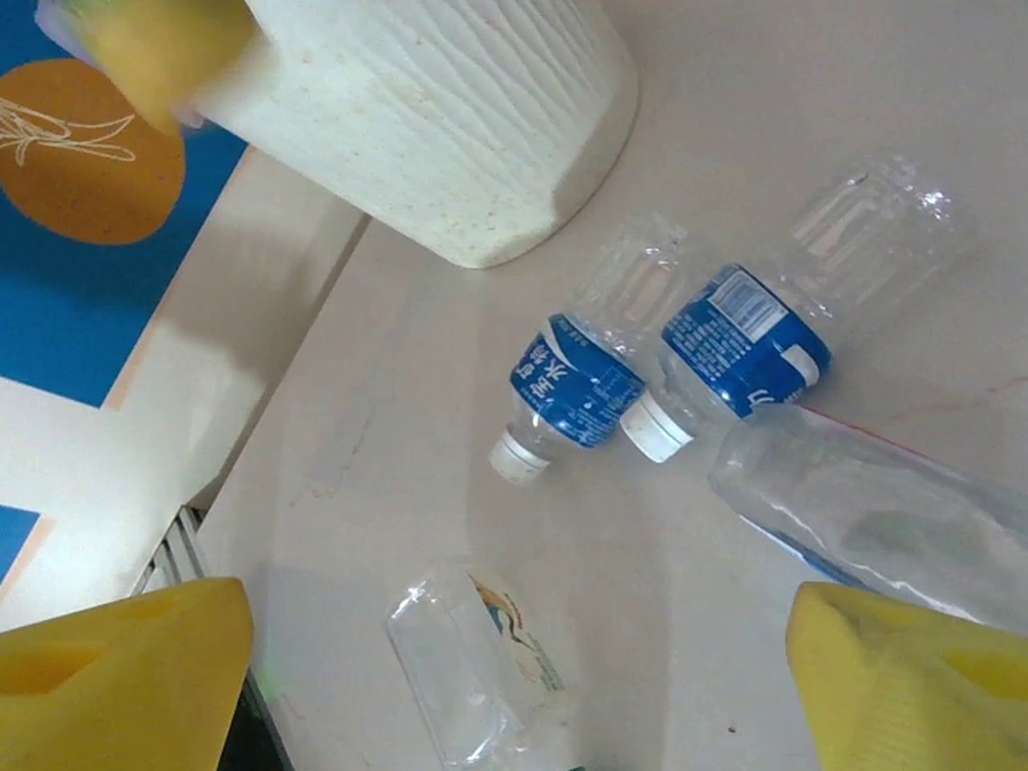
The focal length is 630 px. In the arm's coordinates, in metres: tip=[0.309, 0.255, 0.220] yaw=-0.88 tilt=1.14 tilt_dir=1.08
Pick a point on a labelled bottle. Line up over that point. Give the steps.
Labelled bottle: pixel (575, 381)
Where the gripper would land: (878, 700)
Error right in the picture ≈ -0.090 m
Error up in the picture ≈ 0.146 m
Picture right, in the arm's axes = (cos(yaw), sin(yaw)) = (cos(-0.88), sin(-0.88)) = (0.637, -0.771)
Picture up, in the arm's axes = (-sin(yaw), cos(yaw)) = (0.771, 0.637)
Move = error right × picture right + error up × picture up = -0.090 × (0.637, -0.771) + 0.146 × (0.771, 0.637) = (0.055, 0.162) m
Target = tip + move = (0.309, 0.255) + (0.055, 0.162) = (0.364, 0.417) m
Length of the move = √(0.055² + 0.162²) = 0.171 m
Already lined up (within 0.02 m)? 0.171 ≥ 0.02, so no
